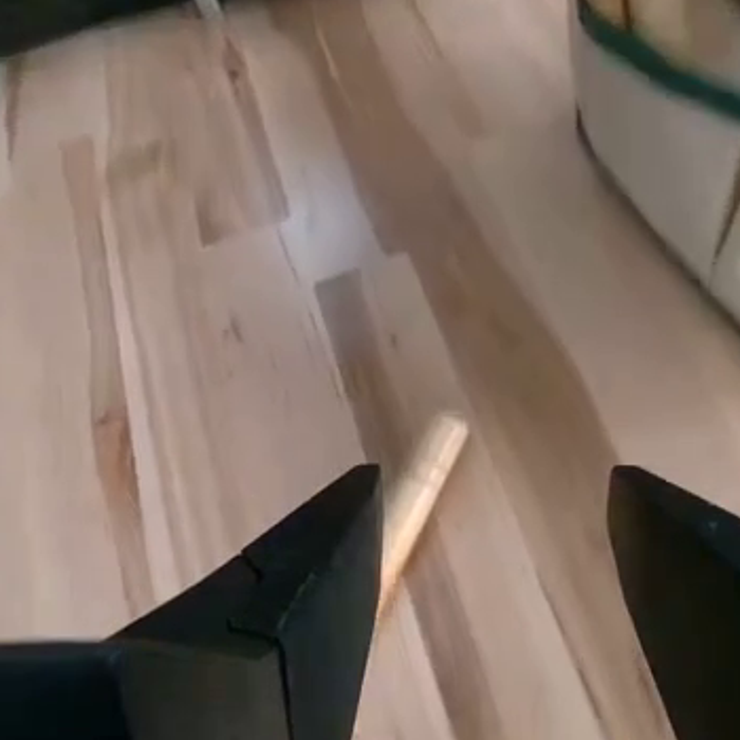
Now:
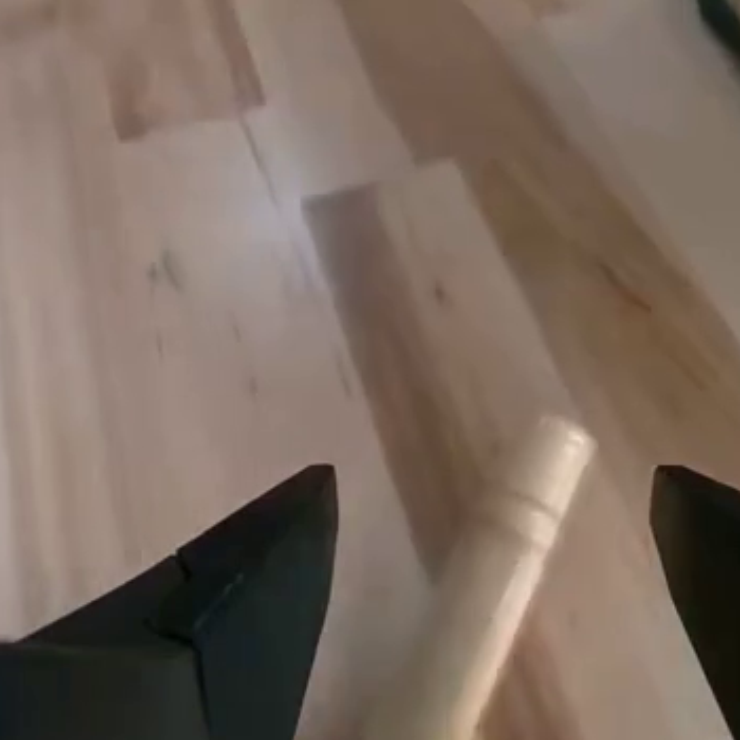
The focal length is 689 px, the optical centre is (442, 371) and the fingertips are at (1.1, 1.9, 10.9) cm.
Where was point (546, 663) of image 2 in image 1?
[439, 548]
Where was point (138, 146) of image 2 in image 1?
[214, 250]
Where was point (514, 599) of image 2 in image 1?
[421, 513]
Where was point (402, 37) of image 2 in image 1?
[379, 165]
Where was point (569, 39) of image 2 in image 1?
[487, 161]
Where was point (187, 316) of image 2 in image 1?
[246, 358]
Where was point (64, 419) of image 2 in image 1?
[182, 420]
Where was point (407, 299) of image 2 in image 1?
[374, 344]
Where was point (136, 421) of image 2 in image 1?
[222, 422]
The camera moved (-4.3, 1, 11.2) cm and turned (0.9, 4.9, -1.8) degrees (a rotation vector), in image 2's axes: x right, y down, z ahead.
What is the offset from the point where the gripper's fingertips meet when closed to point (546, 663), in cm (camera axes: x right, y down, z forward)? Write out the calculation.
In image 1: (439, 548)
Lens distortion: small
Without the rotation = (439, 548) rotated by (-0.9, -4.9, 1.8) degrees = (374, 559)
Shift in x = 374 - 546 = -172 px
Pixels from centre = 374 - 442 = -68 px
Depth = (focal length * move right - pixels from centre * move ahead) / shift = (689 * (-4.3) - (-68) * 11.2) / (-172) = (-2962.7 - (-761.6)) / (-172) = -2201.1 / (-172) = 12.8 cm
Right of the camera = (x - centre x) * depth / focal length = (546 - 442) * 12.8 / 689 = 1.9 cm
Down from the camera = (y - centre y) * depth / focal length = (663 - 371) * 12.8 / 689 = 5.4 cm
Offset = (right, down, depth) - fingertips = (1.9, 5.4, 12.8) - (1.1, 1.9, 10.9) = (0.8, 3.5, 1.9) cm
Between the fingers? no
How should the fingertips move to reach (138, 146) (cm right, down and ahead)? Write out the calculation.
In image 1: (214, 250)
Lens distortion: small
Without the rotation = (214, 250) rotated by (-0.9, -4.9, 1.8) degrees = (151, 249)
Shift in y = 249 - 146 = 103 px
Pixels from centre = 249 - 371 = -122 px
Depth = (focal length * move down - pixels from centre * move ahead) / shift = (689 * 1 - (-122) * 11.2) / 103 = (689 - (-1366.4)) / 103 = 2055.4 / 103 = 20.0 cm
Right of the camera = (x - centre x) * depth / focal length = (138 - 442) * 20.0 / 689 = -8.8 cm
Down from the camera = (y - centre y) * depth / focal length = (146 - 371) * 20.0 / 689 = -6.5 cm
Offset = (right, down, depth) - fingertips = (-8.8, -6.5, 20.0) - (1.1, 1.9, 10.9) = (-9.9, -8.4, 9.1) cm
Between the fingers? no
